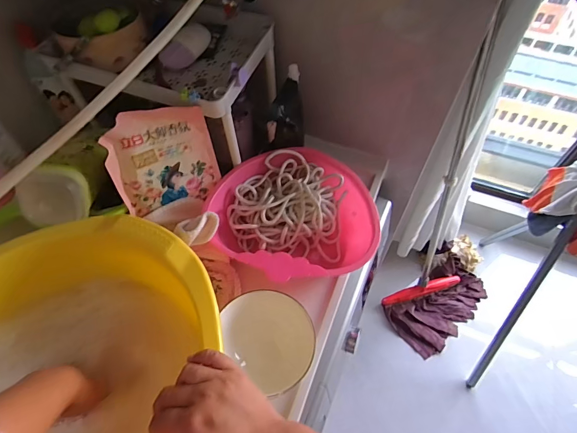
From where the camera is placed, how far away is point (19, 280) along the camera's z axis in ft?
1.59

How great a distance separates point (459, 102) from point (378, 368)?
1026 millimetres

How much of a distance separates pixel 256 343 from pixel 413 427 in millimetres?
1173

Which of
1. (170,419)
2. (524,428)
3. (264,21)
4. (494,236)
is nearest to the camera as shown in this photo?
(170,419)

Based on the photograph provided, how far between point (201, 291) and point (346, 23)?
90.4cm

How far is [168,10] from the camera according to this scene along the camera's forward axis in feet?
1.99

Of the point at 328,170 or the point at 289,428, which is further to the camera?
the point at 328,170

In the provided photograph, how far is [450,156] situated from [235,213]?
79.6cm

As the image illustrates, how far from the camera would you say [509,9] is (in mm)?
793

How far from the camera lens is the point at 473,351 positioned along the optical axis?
4.925 ft

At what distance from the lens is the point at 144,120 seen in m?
0.52

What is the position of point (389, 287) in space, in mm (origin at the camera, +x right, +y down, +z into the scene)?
(458, 322, 1636)

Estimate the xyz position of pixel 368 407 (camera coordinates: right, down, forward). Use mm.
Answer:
(304, 730, 1378)

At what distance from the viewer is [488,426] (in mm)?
1366

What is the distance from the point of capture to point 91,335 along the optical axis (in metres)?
0.50

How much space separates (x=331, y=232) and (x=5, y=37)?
61.8 centimetres

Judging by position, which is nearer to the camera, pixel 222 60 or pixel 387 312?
pixel 222 60

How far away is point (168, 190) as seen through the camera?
593 millimetres

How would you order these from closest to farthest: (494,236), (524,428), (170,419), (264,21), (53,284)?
1. (170,419)
2. (53,284)
3. (264,21)
4. (524,428)
5. (494,236)

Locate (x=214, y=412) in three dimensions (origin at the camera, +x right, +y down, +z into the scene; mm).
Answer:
(-64, 170, 315)

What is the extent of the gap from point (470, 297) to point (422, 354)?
356 mm

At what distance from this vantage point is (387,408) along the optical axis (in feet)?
4.55

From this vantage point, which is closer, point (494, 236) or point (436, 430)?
point (436, 430)
